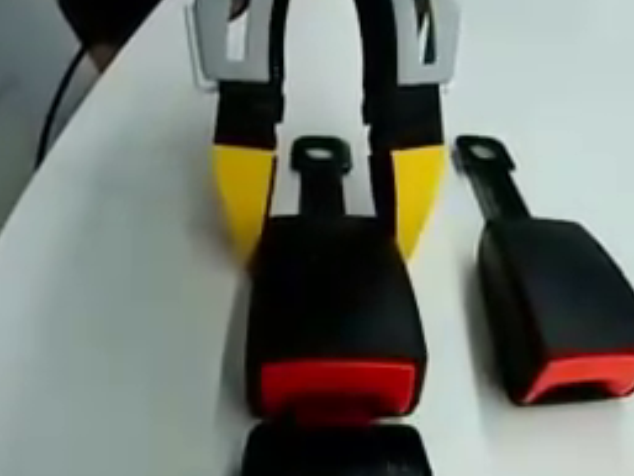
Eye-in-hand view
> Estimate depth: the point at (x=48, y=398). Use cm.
The range from the camera to the point at (x=48, y=398) is 16.2 cm.
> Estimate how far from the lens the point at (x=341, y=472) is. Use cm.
Along the camera's viewing axis, the point at (x=341, y=472) is 11.8 cm out.
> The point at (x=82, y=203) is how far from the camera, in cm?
The depth of the point at (x=82, y=203) is 23.8 cm.
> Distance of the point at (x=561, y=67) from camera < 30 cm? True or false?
False.
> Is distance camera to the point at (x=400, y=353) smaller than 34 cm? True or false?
True.
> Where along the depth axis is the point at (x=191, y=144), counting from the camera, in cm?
Seen from the camera, the point at (x=191, y=144) lies at a depth of 27.5 cm.
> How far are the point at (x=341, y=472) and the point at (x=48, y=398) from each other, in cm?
In the real scene, the point at (x=341, y=472) and the point at (x=48, y=398) are separated by 11.1 cm, point to point.
